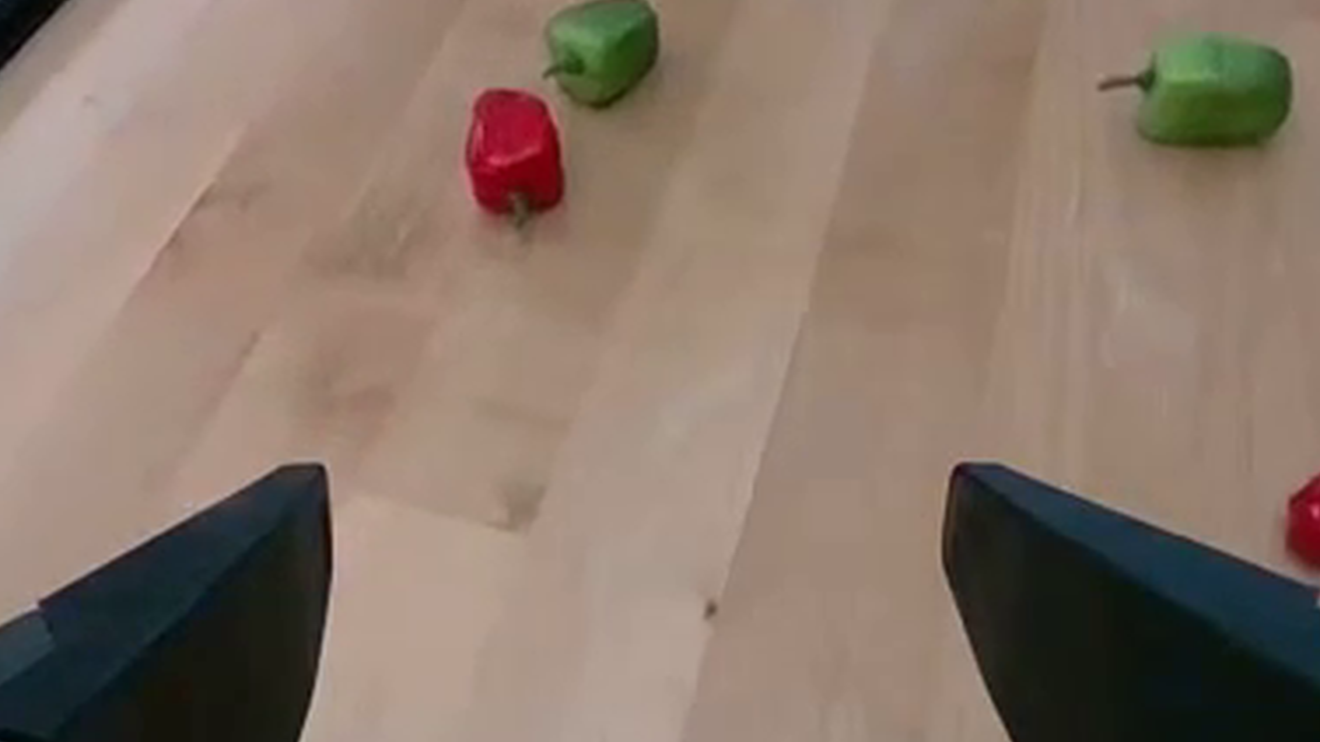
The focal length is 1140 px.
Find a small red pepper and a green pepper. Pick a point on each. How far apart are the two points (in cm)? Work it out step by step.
Small red pepper: pixel (516, 173), depth ≈ 32.1 cm
Green pepper: pixel (603, 33), depth ≈ 34.6 cm
Gap in the image plane ≈ 5.3 cm
Depth gap = 34.6 − 32.1 = 2.5 cm
Total distance = √(gap in the image plane² + depth gap²) = √(5.3² + 2.5²) = 5.9 cm
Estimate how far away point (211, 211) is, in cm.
35.1
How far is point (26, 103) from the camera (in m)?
0.400
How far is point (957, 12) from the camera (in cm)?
36.6
